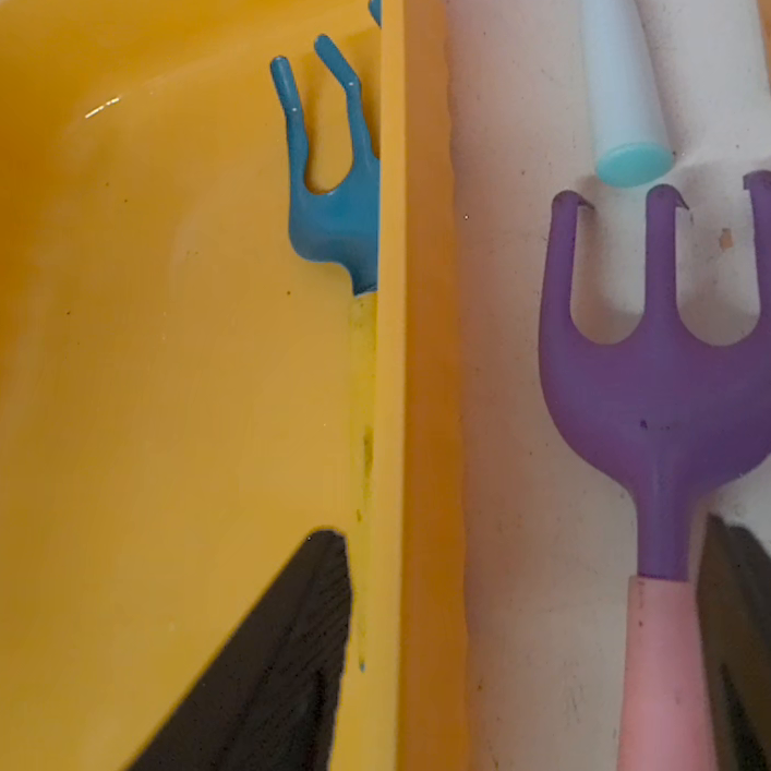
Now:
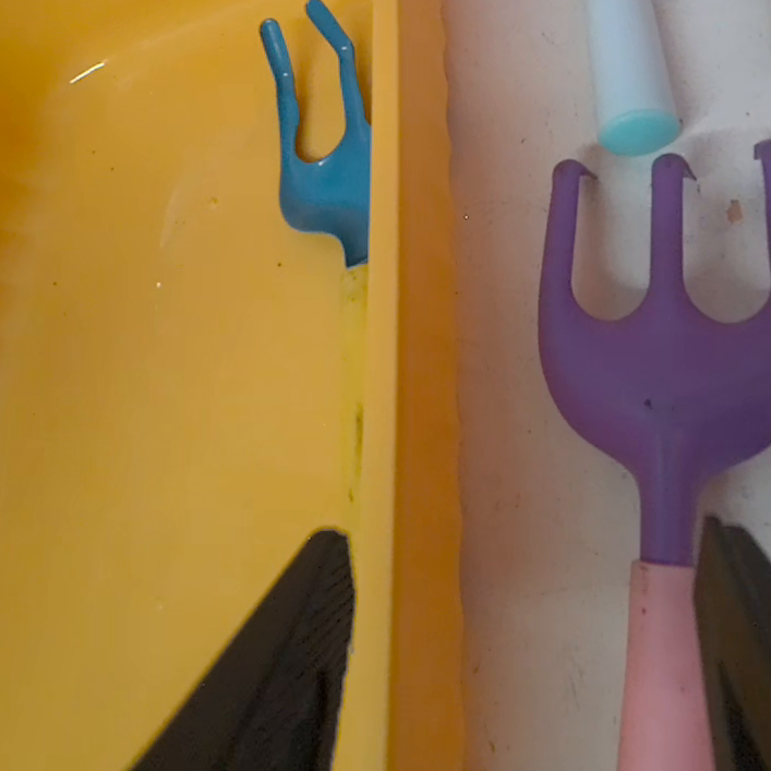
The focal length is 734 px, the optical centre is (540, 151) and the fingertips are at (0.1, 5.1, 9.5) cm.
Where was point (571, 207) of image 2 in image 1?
[570, 236]
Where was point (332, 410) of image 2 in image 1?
[341, 434]
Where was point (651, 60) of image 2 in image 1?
[645, 95]
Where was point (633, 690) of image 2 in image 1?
[631, 703]
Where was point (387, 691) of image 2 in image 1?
[396, 704]
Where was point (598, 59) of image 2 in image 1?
[594, 94]
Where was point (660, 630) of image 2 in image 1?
[657, 644]
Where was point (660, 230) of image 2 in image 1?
[654, 258]
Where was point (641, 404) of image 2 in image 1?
[637, 424]
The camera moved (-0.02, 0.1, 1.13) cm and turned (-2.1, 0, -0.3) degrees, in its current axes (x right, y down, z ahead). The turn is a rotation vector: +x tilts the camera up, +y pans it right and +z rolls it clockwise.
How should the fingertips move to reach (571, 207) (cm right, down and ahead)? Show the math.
Same point in image 1: (570, 236)
Lens distortion: small
Corrected for the turn = (570, 236) rotated by (2.1, 0, 0.3) degrees = (570, 209)
Disparity in y = 209 - 207 = 2 px, too small to triangulate
Depth ≈ 21.9 cm
Right of the camera = (x - centre x) · depth / focal length = (571 - 540) · 21.9 / 734 = 0.9 cm
Down from the camera = (y - centre y) · depth / focal length = (207 - 151) · 21.9 / 734 = 1.7 cm
From the fingertips = (right, down, depth) - fingertips = (0.9, 1.7, 21.9) - (0.1, 5.1, 9.5) = (0.8, -3.4, 12.4) cm
Would the fingertips close on that exact spot? no
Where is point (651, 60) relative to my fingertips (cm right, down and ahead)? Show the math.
Same point in image 1: (645, 95)
Lens distortion: small
Corrected for the turn = (645, 95) rotated by (2.1, 0, 0.3) degrees = (646, 68)
Disparity in y = 68 - 60 = 8 px, too small to triangulate
Depth ≈ 23.4 cm
Right of the camera ≈ 3.6 cm
Down from the camera ≈ -2.7 cm
From the fingertips = (right, down, depth) - fingertips = (3.6, -2.7, 23.4) - (0.1, 5.1, 9.5) = (3.5, -7.8, 13.9) cm
Would the fingertips close on that exact spot? no
